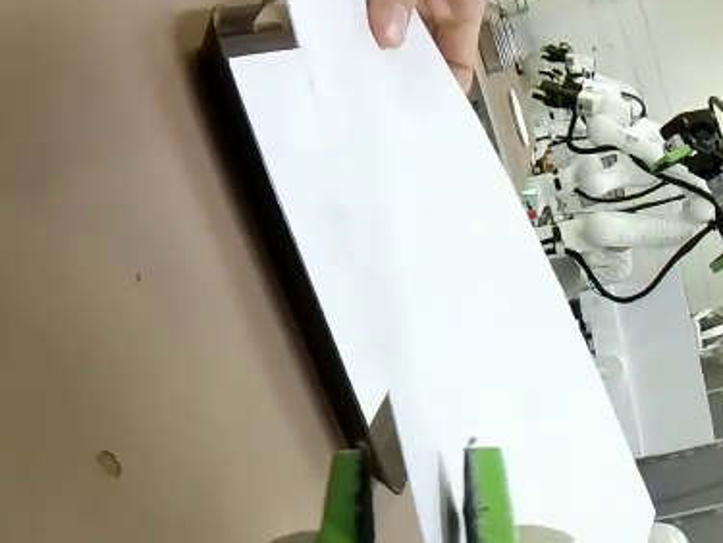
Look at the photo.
please estimate depth for the spot at 677,432
Answer:
2.099m or so.
What's the depth to the spot at 662,305?
Answer:
It's about 2.229m away.
Out of the spot at 546,147 and the spot at 253,76, which is closer in?
Answer:
Going with the spot at 253,76.
Depth to the spot at 157,443, please.
Answer:
Approximately 0.334m.
What's the depth of the spot at 74,389 in this frame?
Answer:
Estimated at 0.291m.
Please report the distance between the lens and the spot at 199,503.
Answer:
Depth: 0.353m.
What distance separates the spot at 157,443 from the spot at 74,389?
Answer:
Roughly 0.060m.
